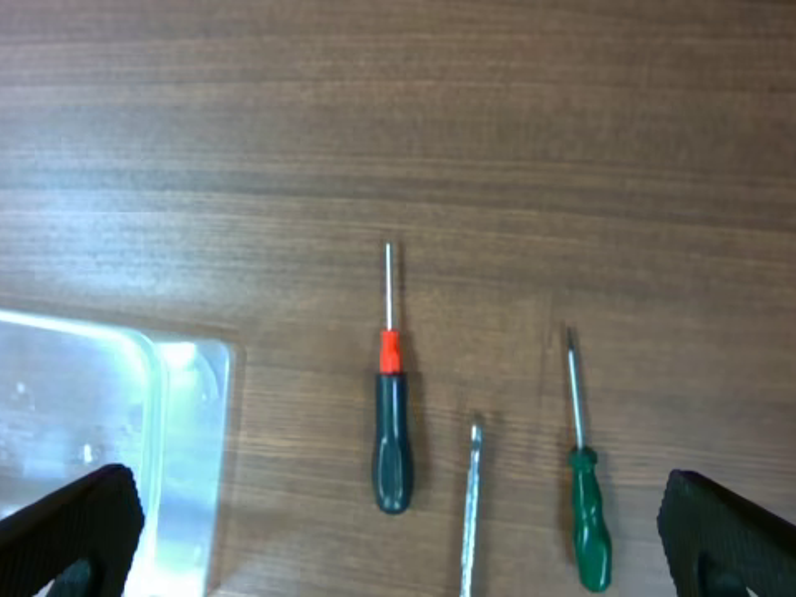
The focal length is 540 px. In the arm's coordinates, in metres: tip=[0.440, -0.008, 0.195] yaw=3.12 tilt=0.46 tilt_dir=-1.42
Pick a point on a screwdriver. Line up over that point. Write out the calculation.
Screwdriver: pixel (592, 541)
Going straight down, the gripper lands at: (434, 367)
Error right in the image ~ 0.082 m
Error up in the image ~ -0.085 m
Image right, in the arm's axes = (cos(yaw), sin(yaw)) = (cos(3.12), sin(3.12)) = (-1.000, 0.022)
Image up, in the arm's axes = (-sin(yaw), cos(yaw)) = (-0.022, -1.000)
Move = error right * image right + error up * image up = 0.082 * (-1.000, 0.022) + (-0.085) * (-0.022, -1.000) = (-0.080, 0.087) m
Goal = tip + move = (0.440, -0.008) + (-0.080, 0.087) = (0.360, 0.079) m
Distance to move = sqrt((-0.080)**2 + 0.087**2) = 0.118 m
Lined up before the move (within 0.02 m)? 0.118 >= 0.02, so no
